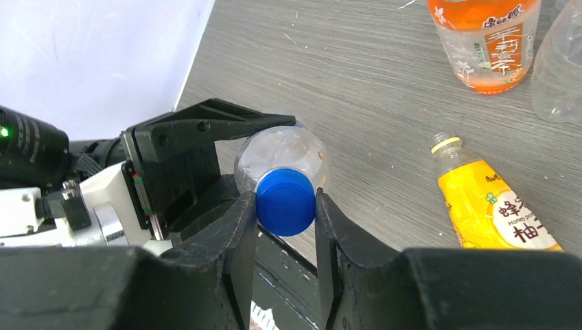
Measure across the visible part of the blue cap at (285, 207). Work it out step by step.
True size ~ 3.2 cm
Opposite edges: (285, 168), (285, 236)
Size in the image = 236 - 168 = 68 px
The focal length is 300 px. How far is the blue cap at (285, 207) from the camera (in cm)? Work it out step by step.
Depth = focal length * true size / size in the image = 300 * 3.2 / 68 = 14.1 cm
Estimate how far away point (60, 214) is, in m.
0.139
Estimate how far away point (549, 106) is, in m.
0.251
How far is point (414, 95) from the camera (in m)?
0.365
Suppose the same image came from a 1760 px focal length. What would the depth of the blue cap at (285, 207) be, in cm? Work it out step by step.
Depth = focal length * true size / size in the image = 1760 * 3.2 / 68 = 82.8 cm
